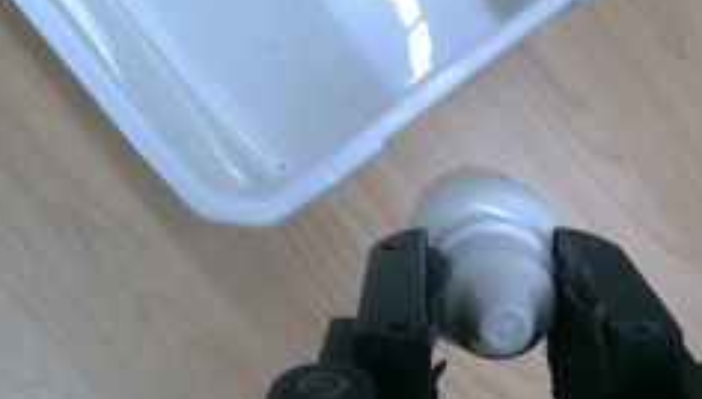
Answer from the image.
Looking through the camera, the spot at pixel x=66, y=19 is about thirty-one centimetres away.
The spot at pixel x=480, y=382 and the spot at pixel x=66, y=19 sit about twenty-five centimetres from each other.
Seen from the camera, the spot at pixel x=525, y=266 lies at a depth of nine centimetres.
